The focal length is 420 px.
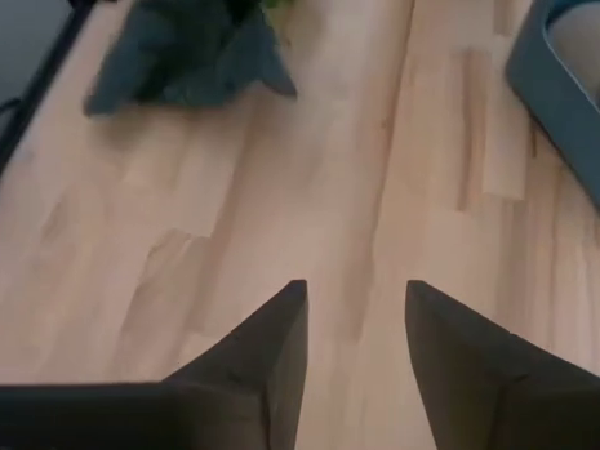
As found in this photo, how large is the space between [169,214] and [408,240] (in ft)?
0.689

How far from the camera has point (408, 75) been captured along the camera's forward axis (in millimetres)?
434

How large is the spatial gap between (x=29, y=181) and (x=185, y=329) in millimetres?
194

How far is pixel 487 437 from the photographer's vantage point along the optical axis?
6.5cm

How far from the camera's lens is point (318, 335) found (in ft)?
1.100

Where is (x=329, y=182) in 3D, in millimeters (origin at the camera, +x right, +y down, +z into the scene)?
(28, -39, 385)

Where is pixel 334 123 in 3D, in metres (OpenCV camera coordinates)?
(0.034, -0.100, 0.409)

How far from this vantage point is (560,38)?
39.3cm

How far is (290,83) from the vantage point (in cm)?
42.1

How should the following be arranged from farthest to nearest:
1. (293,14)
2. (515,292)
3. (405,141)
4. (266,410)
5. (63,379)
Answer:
1. (293,14)
2. (405,141)
3. (515,292)
4. (63,379)
5. (266,410)

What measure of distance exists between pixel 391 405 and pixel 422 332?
0.843 feet

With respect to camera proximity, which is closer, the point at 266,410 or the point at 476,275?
the point at 266,410

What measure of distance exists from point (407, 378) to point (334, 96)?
273 millimetres

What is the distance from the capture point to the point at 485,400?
0.215ft

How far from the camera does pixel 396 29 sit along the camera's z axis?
1.498 feet

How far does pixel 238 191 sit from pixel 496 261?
23.8 cm

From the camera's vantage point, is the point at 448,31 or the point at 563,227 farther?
the point at 448,31

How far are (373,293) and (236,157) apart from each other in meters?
0.174

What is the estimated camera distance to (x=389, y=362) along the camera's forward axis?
0.329 metres

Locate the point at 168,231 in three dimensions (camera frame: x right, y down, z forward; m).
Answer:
(-0.112, 0.006, 0.363)

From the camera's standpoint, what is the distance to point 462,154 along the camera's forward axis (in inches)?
15.83

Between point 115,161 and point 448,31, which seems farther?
point 448,31

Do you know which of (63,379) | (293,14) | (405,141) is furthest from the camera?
(293,14)
